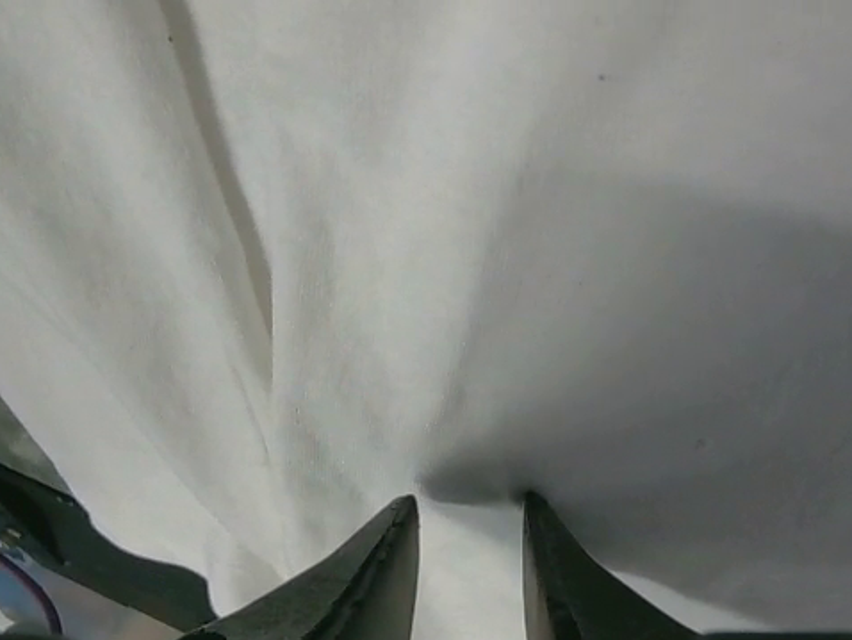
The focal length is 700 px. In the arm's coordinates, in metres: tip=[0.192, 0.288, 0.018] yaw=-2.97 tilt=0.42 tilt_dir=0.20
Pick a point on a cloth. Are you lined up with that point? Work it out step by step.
Cloth: at (690, 268)
Going straight down, the gripper lands at: (470, 507)
Gap right in the picture ≈ 0.032 m
Gap up in the picture ≈ 0.069 m
Picture right, in the arm's axes = (cos(yaw), sin(yaw)) = (cos(-2.97), sin(-2.97)) = (-0.985, -0.171)
Picture up, in the arm's axes = (-sin(yaw), cos(yaw)) = (0.171, -0.985)
Move = gap right × picture right + gap up × picture up = 0.032 × (-0.985, -0.171) + 0.069 × (0.171, -0.985) = (-0.020, -0.073) m
Goal = tip + move = (0.192, 0.288) + (-0.020, -0.073) = (0.172, 0.215) m
Distance to move = √((-0.020)² + (-0.073)²) = 0.076 m
Lined up (within 0.02 m)? 0.076 ≥ 0.02, so no
